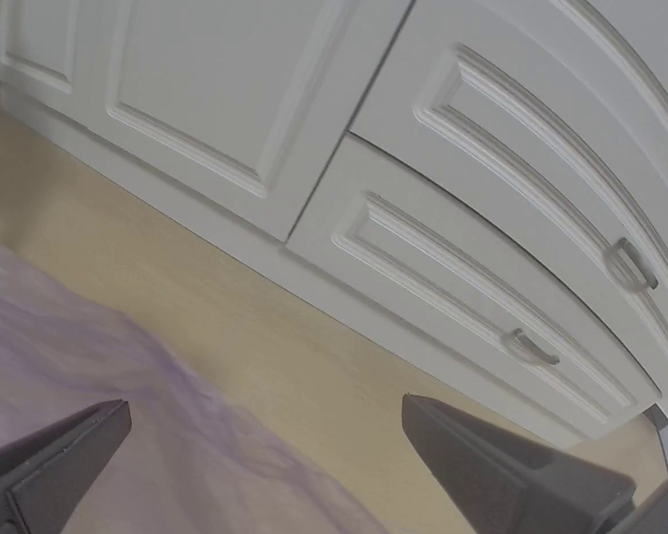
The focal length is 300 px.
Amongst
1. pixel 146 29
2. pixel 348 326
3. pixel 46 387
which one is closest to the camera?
pixel 46 387

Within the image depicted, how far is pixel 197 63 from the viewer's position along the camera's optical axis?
28.9 cm

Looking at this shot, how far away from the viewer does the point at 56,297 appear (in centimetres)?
25.3

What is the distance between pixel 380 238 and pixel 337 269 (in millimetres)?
78

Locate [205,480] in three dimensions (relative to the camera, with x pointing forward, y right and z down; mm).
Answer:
(236, -115, 214)

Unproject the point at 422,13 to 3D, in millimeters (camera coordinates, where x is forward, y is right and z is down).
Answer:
(230, 98, -236)

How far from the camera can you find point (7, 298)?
0.208 meters

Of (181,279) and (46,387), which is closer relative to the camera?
(46,387)

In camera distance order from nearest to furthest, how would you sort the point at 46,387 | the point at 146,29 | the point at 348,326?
the point at 46,387, the point at 146,29, the point at 348,326

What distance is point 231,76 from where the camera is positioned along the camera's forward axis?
11.63 inches

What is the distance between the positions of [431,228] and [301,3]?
0.289 m

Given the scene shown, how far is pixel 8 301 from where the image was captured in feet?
0.683

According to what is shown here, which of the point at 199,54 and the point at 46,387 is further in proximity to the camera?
the point at 199,54

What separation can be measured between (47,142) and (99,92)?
0.232 metres

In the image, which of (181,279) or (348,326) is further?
(348,326)

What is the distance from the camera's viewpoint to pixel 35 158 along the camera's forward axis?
0.353m

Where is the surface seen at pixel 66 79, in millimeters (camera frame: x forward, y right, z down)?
(312, -437, -329)

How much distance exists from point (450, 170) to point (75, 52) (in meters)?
0.576

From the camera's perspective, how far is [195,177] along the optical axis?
379 mm

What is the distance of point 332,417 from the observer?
1.200 ft

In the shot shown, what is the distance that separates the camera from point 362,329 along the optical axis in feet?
1.592

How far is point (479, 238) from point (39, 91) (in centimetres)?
77.5

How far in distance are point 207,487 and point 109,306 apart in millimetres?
238
